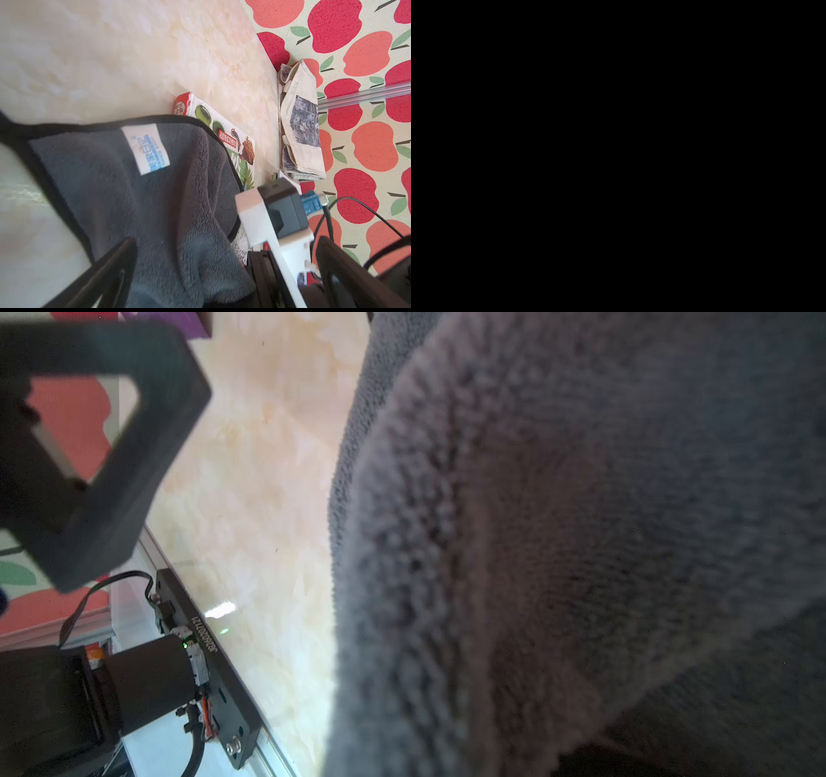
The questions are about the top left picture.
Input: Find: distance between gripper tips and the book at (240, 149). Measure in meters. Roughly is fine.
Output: 0.21 m
